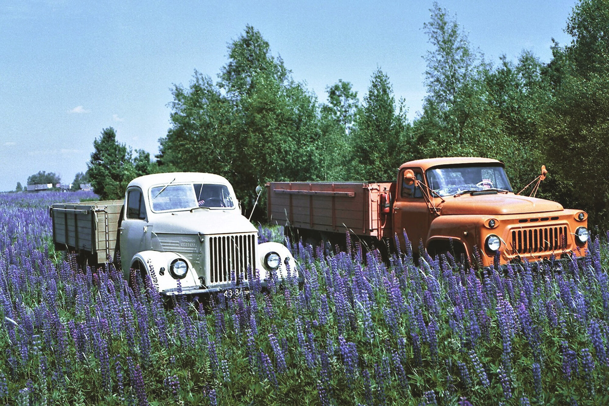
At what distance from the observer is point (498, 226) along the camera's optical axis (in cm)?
833

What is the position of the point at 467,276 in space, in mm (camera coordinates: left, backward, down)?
(-1880, -6922, 850)

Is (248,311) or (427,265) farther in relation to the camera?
(427,265)

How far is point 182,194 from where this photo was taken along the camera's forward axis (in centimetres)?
903

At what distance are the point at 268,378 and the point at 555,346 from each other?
2555mm

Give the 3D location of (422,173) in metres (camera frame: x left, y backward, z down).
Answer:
(-1.96, -9.98, -0.49)

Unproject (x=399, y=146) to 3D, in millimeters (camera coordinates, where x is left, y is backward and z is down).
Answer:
(-4894, -31078, -2932)

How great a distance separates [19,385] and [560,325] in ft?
16.8

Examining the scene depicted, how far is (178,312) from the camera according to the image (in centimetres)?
635

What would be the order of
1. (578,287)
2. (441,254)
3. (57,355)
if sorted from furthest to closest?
(441,254) > (578,287) > (57,355)

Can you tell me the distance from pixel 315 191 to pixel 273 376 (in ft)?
27.3

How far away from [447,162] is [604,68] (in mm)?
10462

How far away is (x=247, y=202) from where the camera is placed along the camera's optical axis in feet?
98.5

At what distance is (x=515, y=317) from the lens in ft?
18.4

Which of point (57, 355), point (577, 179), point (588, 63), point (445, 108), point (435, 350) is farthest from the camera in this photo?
point (588, 63)

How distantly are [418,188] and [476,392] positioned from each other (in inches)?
228

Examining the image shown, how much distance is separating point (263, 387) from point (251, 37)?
117 ft

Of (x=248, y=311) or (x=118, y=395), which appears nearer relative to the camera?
(x=118, y=395)

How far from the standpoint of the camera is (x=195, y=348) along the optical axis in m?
5.89

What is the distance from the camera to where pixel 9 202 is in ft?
117

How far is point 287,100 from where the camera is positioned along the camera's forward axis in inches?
1100

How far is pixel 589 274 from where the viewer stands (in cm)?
748

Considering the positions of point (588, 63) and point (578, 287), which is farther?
point (588, 63)
